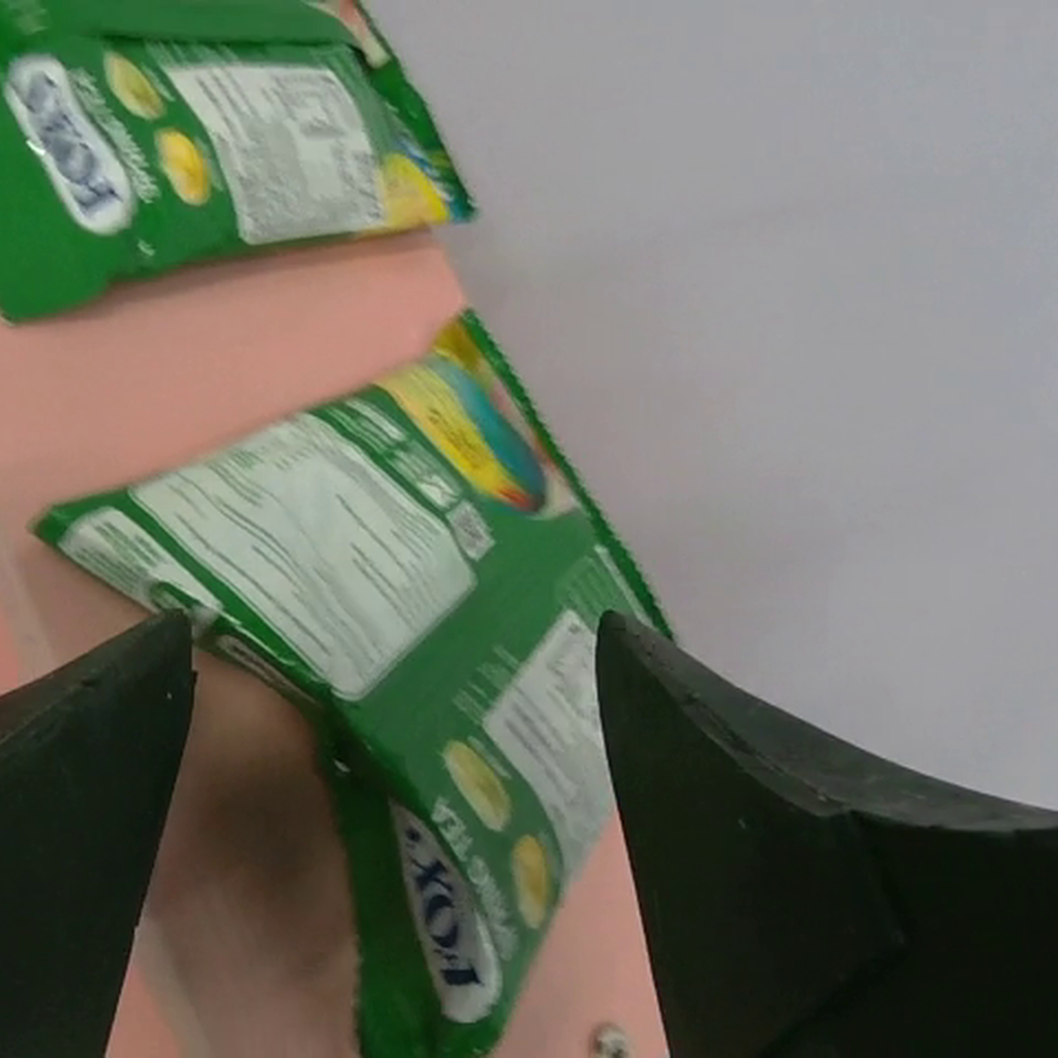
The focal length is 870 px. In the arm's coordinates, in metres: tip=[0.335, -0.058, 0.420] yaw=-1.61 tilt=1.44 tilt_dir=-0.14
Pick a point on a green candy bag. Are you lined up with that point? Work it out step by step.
Green candy bag: at (120, 137)
Where the gripper would land if lowered straight down: (342, 660)
Error right in the picture ≈ -0.061 m
Error up in the picture ≈ 0.119 m
Picture right, in the arm's axes = (cos(yaw), sin(yaw)) = (cos(-1.61), sin(-1.61)) = (-0.039, -0.999)
Picture up, in the arm's axes = (-sin(yaw), cos(yaw)) = (0.999, -0.039)
Move = error right · picture right + error up · picture up = -0.061 · (-0.039, -0.999) + 0.119 · (0.999, -0.039) = (0.121, 0.056) m
Target = tip + move = (0.335, -0.058) + (0.121, 0.056) = (0.456, -0.002) m
Length of the move = √(0.121² + 0.056²) = 0.133 m
Lined up (within 0.02 m)? 0.133 ≥ 0.02, so no
